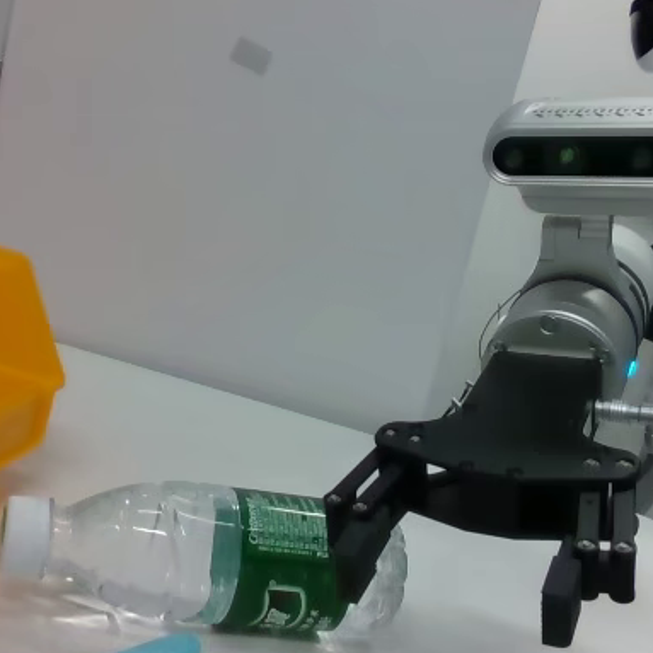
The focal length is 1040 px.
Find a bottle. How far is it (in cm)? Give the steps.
Position in the image: (183, 553)
Edges: (0, 529), (403, 579)
Apparent size = sqrt((403 - 0)**2 + (579 - 529)**2) = 406 px
True size ~ 17.5 cm
Depth = focal length * true size / apparent size = 1040 * 17.5 / 406 = 44.8 cm
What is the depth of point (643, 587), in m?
0.631
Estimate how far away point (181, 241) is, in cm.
83.7
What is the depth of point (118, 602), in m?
0.434
